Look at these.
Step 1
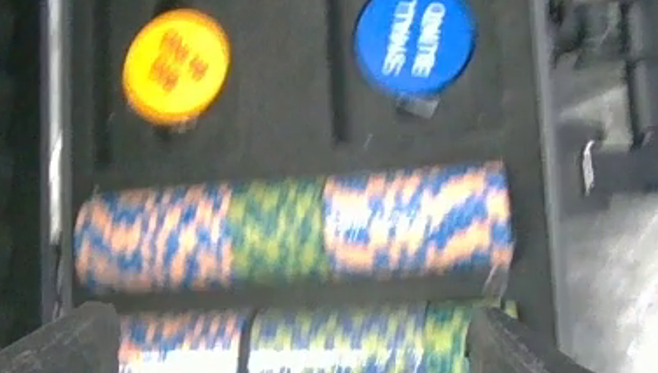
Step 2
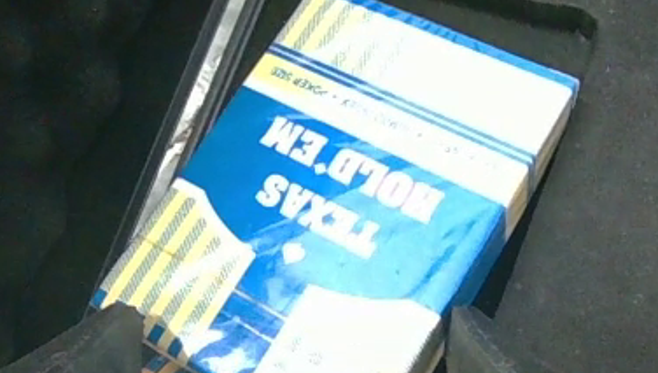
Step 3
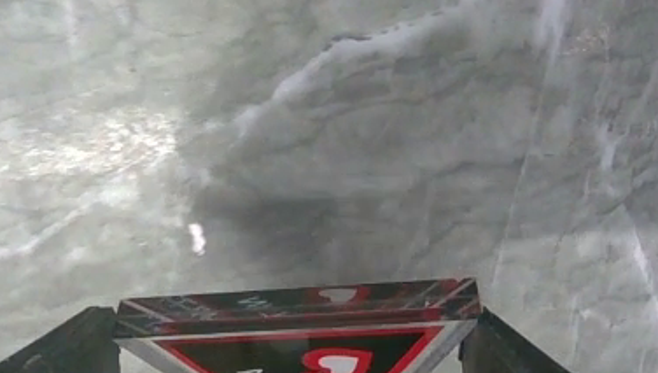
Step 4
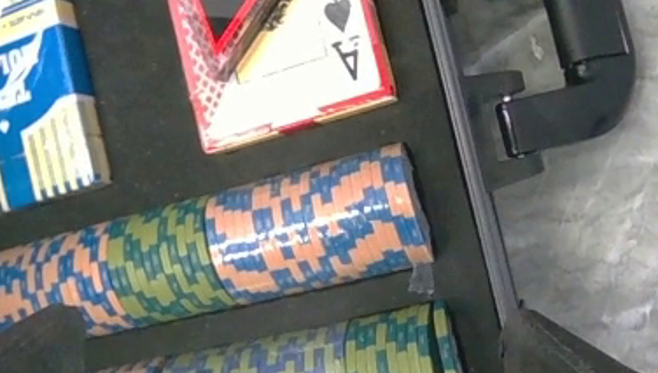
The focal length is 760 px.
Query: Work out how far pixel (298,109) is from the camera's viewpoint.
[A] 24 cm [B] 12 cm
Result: [A] 24 cm
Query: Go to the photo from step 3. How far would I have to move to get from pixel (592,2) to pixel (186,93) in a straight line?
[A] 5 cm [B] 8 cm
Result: [B] 8 cm
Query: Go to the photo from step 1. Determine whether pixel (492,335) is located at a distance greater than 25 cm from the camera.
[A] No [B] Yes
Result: [A] No
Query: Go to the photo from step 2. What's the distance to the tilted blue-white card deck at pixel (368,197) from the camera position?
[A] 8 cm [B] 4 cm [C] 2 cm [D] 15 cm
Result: [D] 15 cm
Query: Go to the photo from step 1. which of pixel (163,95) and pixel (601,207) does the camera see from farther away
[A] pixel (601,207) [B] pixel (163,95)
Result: [B] pixel (163,95)
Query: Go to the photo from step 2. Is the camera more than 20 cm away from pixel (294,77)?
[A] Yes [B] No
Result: [B] No
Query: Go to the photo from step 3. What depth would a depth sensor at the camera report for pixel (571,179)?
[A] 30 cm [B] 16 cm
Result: [B] 16 cm
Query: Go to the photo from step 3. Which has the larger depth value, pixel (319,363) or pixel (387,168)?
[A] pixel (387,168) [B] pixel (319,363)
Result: [A] pixel (387,168)
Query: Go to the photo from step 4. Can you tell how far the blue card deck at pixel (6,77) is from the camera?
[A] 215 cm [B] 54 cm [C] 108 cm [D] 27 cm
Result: [D] 27 cm
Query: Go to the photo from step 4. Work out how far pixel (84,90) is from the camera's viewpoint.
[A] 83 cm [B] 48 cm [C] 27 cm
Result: [C] 27 cm
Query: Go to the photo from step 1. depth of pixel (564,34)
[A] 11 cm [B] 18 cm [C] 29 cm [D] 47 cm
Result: [C] 29 cm
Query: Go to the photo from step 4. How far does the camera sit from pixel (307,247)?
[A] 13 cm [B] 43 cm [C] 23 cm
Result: [C] 23 cm
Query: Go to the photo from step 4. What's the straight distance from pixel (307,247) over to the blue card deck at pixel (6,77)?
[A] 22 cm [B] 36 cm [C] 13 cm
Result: [C] 13 cm
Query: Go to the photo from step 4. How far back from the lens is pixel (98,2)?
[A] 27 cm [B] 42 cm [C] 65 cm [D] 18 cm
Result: [A] 27 cm
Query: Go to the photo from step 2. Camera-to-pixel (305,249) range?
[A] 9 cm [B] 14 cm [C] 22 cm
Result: [B] 14 cm
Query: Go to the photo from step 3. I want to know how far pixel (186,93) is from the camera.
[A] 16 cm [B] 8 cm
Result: [A] 16 cm
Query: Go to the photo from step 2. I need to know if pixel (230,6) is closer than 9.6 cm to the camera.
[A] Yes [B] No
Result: [B] No
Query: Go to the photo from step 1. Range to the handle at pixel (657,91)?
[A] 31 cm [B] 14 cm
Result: [A] 31 cm
